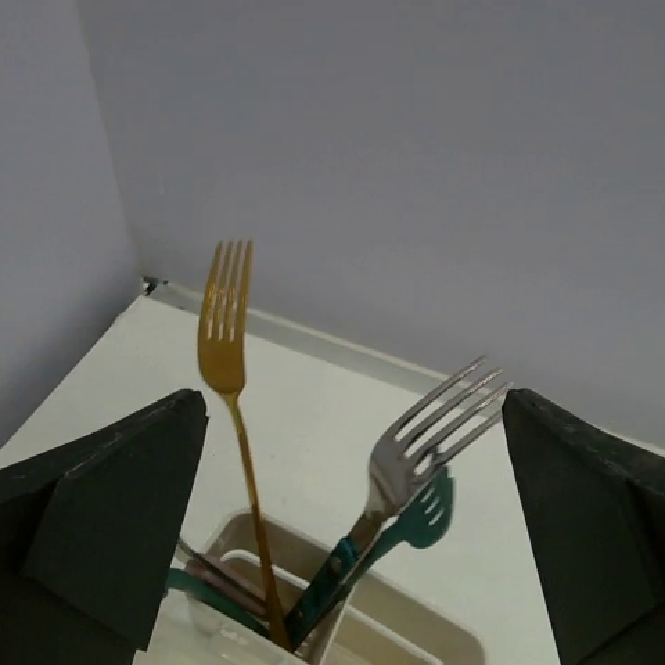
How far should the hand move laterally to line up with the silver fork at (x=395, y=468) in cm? Right 1.3 cm.
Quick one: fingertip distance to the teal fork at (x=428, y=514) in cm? Around 6.8 cm.
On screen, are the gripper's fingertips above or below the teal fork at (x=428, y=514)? Above.
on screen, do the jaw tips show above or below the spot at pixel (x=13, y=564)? Above.
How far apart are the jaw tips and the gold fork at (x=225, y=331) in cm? Around 8.2 cm.
